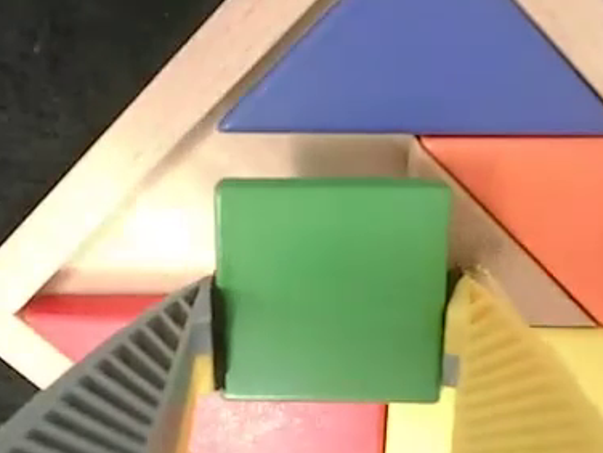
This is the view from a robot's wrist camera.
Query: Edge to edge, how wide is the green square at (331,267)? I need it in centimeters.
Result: 3.5
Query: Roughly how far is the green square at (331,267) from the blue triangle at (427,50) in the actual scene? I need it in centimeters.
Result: 3.7
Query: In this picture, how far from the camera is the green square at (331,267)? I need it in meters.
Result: 0.113
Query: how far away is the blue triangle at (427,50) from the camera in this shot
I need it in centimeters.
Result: 11.3
